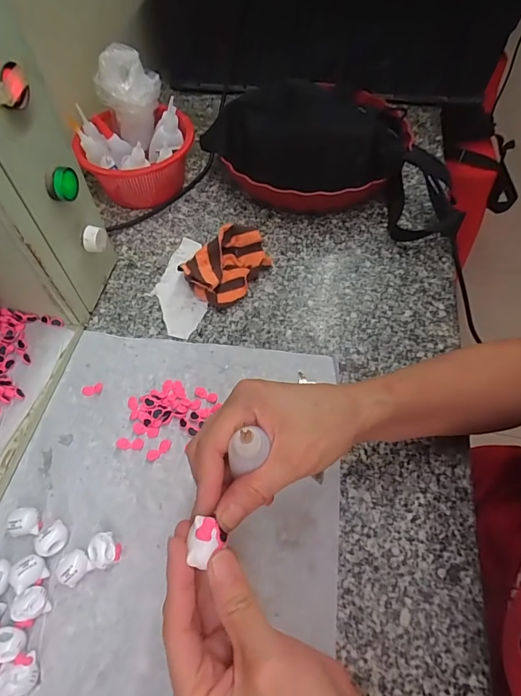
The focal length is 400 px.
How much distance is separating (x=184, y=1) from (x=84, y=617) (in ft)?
2.616

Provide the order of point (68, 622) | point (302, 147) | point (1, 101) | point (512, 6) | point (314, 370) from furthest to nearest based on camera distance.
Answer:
point (512, 6)
point (302, 147)
point (314, 370)
point (68, 622)
point (1, 101)

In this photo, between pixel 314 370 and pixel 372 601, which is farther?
pixel 314 370

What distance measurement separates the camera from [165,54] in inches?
26.60

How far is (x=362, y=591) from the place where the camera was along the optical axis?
1.023ft

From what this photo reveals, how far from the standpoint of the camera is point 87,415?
0.377 meters

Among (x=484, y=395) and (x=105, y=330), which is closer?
(x=484, y=395)

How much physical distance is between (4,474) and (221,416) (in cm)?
23.8

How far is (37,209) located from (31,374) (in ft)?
0.514

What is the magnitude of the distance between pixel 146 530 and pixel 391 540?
19.9cm

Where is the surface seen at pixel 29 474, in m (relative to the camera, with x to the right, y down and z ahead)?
(-0.209, 0.114, 0.347)

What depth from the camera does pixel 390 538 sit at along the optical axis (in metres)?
0.332

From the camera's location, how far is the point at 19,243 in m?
0.315

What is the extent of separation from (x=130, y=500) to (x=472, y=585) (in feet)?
0.906

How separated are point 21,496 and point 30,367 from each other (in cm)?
12.0

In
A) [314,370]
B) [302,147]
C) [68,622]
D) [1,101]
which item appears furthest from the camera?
[302,147]

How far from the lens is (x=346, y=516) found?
0.340 meters

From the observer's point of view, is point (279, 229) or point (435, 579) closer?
point (435, 579)

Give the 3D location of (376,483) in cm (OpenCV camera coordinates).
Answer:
(9.7, 11.7, 35.5)

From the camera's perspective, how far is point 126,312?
0.446m

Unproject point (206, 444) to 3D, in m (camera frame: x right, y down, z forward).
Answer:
(-0.033, 0.057, 0.235)

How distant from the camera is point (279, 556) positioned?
31.9 cm

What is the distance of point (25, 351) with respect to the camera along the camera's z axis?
38.9 centimetres
